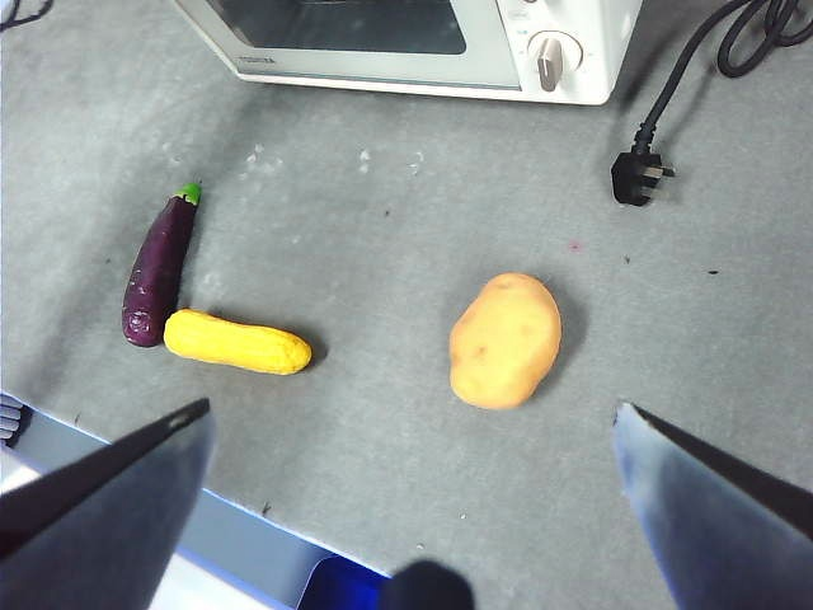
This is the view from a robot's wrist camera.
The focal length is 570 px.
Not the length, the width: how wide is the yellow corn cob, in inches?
1.4 inches.

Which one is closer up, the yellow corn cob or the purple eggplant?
The yellow corn cob.

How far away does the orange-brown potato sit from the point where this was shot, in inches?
13.7 inches.

